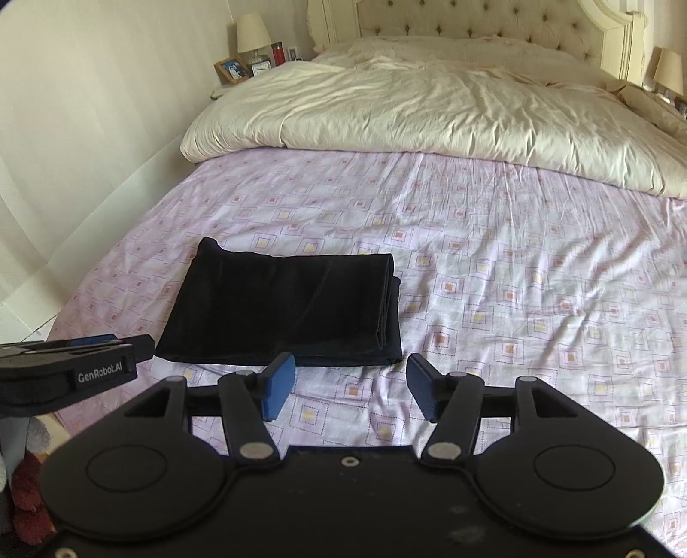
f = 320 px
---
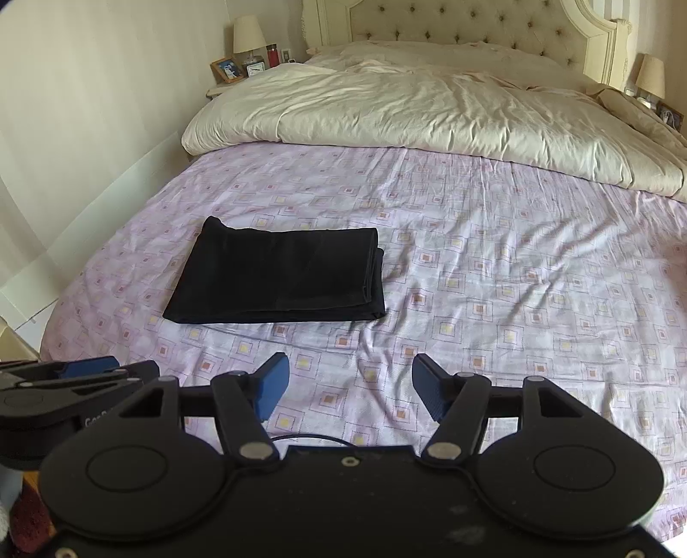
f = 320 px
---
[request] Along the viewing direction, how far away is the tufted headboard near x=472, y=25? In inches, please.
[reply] Around 48.4 inches
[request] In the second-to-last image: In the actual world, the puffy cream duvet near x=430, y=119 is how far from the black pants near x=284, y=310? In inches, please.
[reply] Around 20.5 inches
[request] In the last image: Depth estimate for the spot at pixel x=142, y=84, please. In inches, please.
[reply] Around 44.5 inches
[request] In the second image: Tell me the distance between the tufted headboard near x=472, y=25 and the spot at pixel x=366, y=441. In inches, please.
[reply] Around 75.6 inches
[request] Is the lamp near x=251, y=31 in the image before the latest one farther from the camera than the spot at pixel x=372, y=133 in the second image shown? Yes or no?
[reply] Yes
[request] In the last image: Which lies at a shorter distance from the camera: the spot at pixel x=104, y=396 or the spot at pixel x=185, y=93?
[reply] The spot at pixel x=104, y=396
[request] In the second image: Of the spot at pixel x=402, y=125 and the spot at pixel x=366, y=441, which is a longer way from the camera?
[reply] The spot at pixel x=402, y=125
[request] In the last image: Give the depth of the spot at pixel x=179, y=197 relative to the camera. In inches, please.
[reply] Around 27.5 inches
